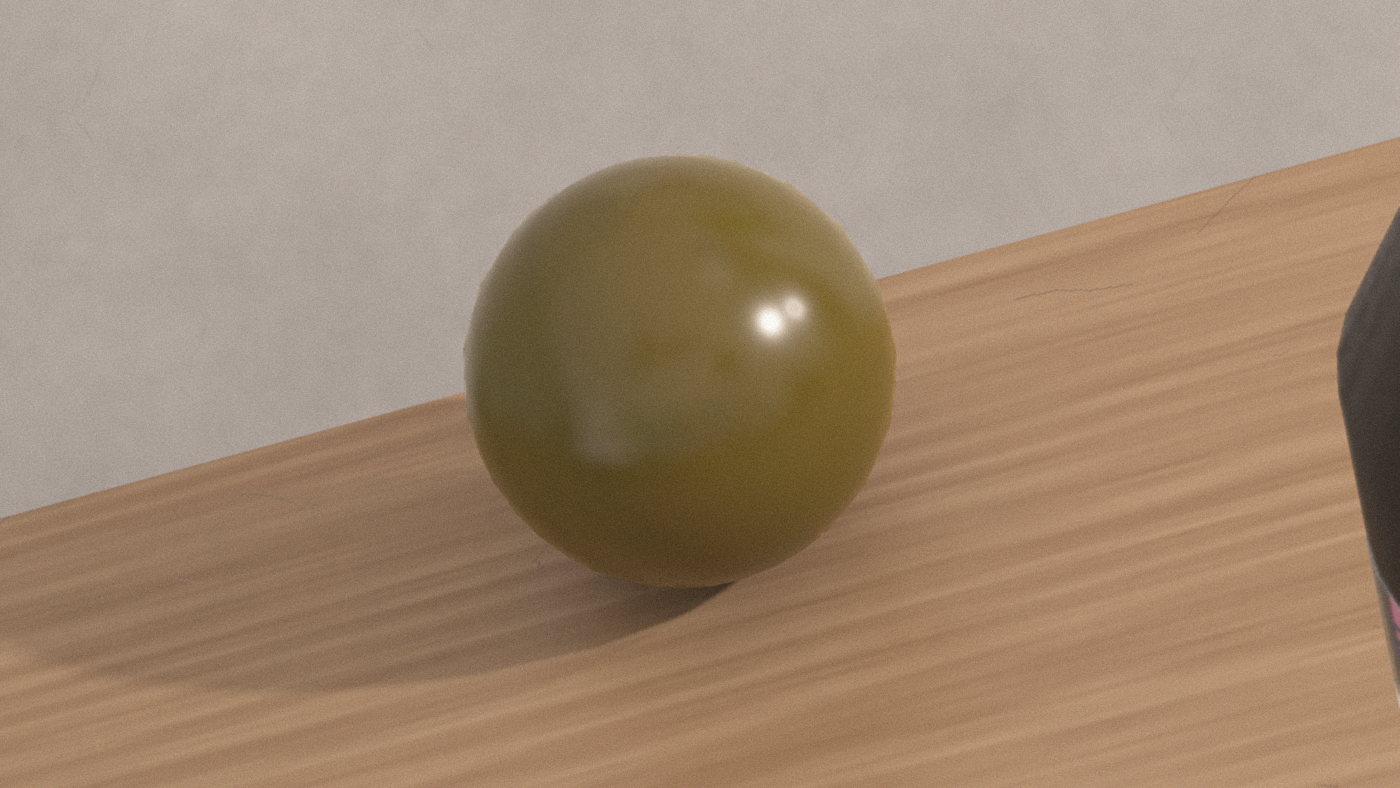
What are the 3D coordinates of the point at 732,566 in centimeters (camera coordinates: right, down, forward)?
(0.4, 2.2, 64.2)

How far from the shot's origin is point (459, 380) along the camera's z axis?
1.034 meters

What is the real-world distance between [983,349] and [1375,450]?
0.233m

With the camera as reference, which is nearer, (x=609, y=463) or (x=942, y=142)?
(x=609, y=463)

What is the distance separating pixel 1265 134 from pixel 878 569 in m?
0.385

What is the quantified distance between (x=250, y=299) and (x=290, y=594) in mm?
338

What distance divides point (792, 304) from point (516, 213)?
1.260 feet

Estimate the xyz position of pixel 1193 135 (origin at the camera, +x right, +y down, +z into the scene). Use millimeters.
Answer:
(101, -53, 1021)

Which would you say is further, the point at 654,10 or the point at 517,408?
the point at 654,10

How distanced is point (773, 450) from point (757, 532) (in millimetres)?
13

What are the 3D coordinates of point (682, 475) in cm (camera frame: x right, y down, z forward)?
(-0.2, 1.0, 62.8)

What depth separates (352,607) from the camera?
2.219 feet

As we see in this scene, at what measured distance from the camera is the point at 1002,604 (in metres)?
0.647

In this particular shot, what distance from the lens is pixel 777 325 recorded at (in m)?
0.628

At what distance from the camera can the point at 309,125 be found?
99.0 cm

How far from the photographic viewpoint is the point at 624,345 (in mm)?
625

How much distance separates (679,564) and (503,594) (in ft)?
0.132

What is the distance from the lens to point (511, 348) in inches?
24.98

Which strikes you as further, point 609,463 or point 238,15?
point 238,15

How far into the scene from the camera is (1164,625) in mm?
637

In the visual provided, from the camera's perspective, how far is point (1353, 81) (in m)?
1.018
